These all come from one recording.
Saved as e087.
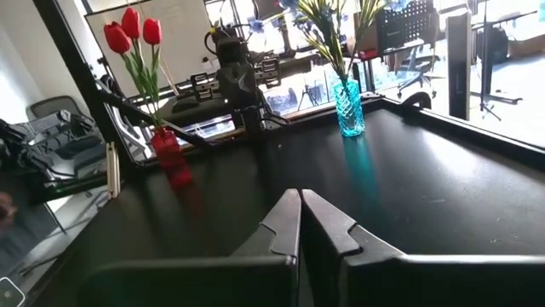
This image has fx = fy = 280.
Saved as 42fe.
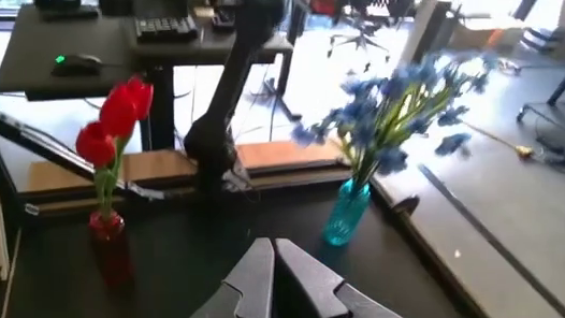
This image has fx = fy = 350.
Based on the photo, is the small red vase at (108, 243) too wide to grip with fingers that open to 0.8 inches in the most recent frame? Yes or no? Yes
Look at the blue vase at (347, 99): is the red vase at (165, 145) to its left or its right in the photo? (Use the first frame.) Left
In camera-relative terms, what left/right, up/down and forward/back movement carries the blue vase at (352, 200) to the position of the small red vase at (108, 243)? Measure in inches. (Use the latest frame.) Left by 15.1 inches, down by 2.3 inches and back by 4.3 inches
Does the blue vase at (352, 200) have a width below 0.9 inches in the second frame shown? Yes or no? No
